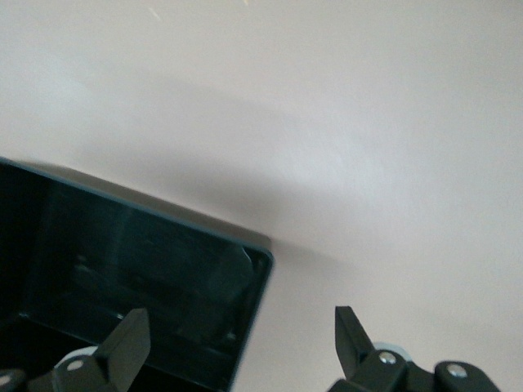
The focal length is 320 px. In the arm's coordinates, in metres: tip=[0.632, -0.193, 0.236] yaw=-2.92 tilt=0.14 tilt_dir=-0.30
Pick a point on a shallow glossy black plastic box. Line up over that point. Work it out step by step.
Shallow glossy black plastic box: at (90, 255)
Spot straight below the gripper: (276, 235)
Error right in the image ≈ -0.258 m
Error up in the image ≈ -0.031 m
Image right, in the arm's axes = (cos(yaw), sin(yaw)) = (cos(-2.92), sin(-2.92)) = (-0.976, -0.220)
Image up, in the arm's axes = (-sin(yaw), cos(yaw)) = (0.220, -0.976)
Move = error right · image right + error up · image up = -0.258 · (-0.976, -0.220) + (-0.031) · (0.220, -0.976) = (0.245, 0.087) m
Target = tip + move = (0.632, -0.193) + (0.245, 0.087) = (0.877, -0.106) m
Length of the move = √(0.245² + 0.087²) = 0.260 m
Lined up before moving (within 0.02 m)? 0.260 ≥ 0.02, so no
